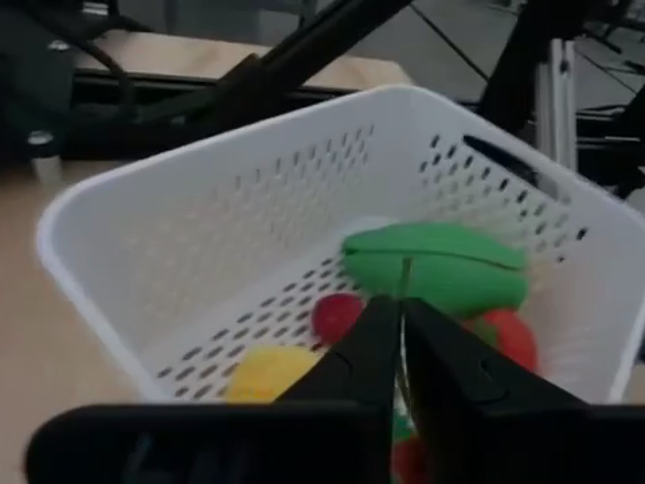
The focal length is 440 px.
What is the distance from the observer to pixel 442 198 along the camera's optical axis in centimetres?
23.3

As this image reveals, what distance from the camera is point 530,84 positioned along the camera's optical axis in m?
0.303

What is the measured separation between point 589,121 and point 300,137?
1.244 feet

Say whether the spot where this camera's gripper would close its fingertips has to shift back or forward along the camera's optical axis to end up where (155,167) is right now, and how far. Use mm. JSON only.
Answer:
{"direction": "forward", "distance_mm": 26}

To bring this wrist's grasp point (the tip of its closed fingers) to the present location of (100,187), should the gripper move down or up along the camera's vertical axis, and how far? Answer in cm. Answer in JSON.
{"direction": "up", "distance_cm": 3.5}

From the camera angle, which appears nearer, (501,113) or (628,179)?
(501,113)

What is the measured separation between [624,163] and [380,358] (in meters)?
0.448

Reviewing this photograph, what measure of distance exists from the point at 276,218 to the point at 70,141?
129mm

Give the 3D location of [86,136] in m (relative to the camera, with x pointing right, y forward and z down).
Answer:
(-0.126, 0.245, -0.057)

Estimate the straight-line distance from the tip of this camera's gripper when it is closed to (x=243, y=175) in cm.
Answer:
9.0

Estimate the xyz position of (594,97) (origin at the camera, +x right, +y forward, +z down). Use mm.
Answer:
(1922, 2906, -1022)

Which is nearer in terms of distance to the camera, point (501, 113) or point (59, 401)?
point (59, 401)

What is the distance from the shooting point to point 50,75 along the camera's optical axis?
254 millimetres

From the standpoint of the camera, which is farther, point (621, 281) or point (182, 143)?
point (182, 143)

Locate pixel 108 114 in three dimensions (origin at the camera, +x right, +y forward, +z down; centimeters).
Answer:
(-11.6, 24.7, -6.9)

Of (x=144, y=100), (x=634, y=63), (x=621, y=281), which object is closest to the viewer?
(x=621, y=281)

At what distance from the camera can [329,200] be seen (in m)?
0.226

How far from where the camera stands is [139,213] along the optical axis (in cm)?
13.9

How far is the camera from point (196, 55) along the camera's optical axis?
36.5 cm

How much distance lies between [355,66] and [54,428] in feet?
1.437

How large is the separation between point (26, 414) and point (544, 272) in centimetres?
21.8

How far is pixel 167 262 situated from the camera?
16.1 centimetres

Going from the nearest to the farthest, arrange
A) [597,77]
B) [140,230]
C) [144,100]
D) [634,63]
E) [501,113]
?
[140,230], [144,100], [501,113], [597,77], [634,63]

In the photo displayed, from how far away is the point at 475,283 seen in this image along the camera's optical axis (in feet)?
0.601

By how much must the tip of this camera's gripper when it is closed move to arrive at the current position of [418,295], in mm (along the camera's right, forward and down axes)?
(23, 79, 3)

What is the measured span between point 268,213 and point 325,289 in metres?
0.052

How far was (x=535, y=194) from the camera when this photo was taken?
0.654ft
